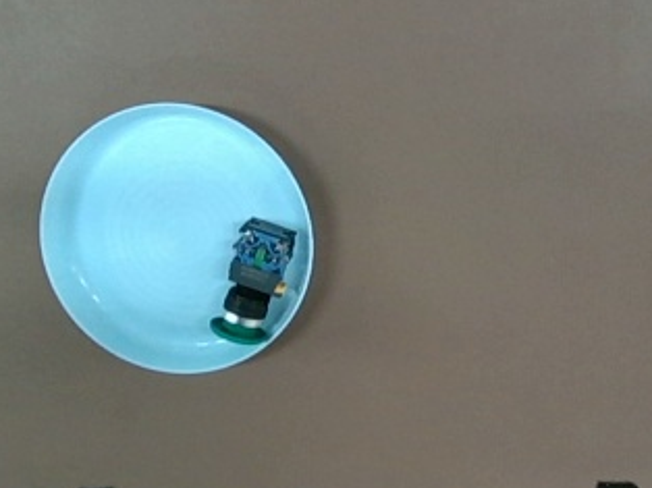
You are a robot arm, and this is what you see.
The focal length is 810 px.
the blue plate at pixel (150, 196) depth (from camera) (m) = 0.546
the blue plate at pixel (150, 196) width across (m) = 0.184
